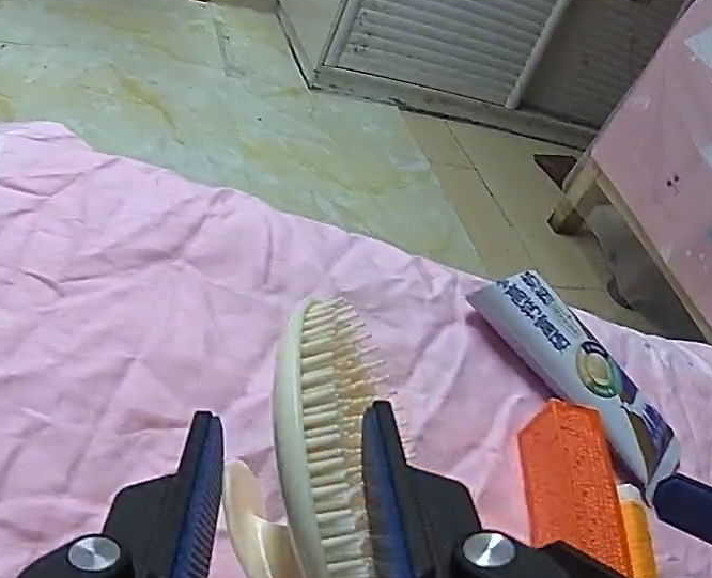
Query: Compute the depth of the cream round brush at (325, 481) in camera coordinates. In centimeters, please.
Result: 10.7
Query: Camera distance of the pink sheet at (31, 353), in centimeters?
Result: 18.4
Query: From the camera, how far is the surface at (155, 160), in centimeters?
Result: 149.8
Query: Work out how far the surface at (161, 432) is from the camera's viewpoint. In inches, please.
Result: 7.3
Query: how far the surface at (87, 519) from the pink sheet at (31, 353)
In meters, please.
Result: 0.057
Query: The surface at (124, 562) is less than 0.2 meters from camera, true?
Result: yes
